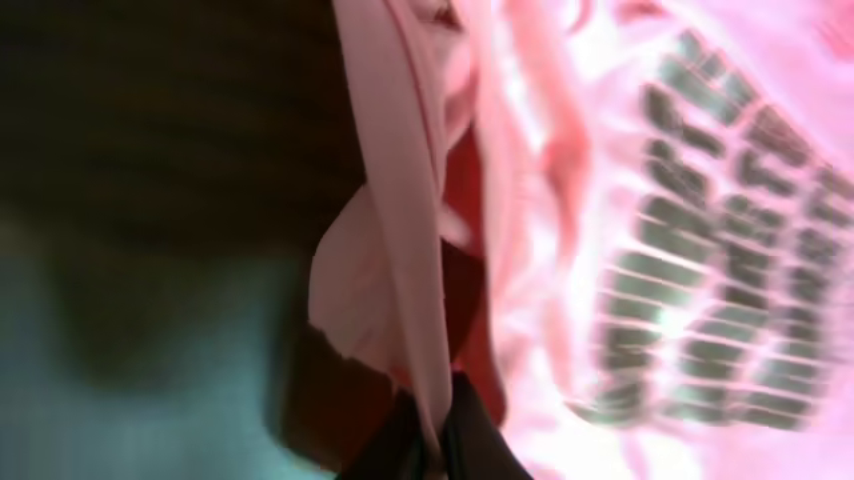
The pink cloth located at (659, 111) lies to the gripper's right.
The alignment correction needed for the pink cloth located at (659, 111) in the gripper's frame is 3.8 in to the right and 1.7 in up.
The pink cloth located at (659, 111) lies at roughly 7.0 in from the camera.
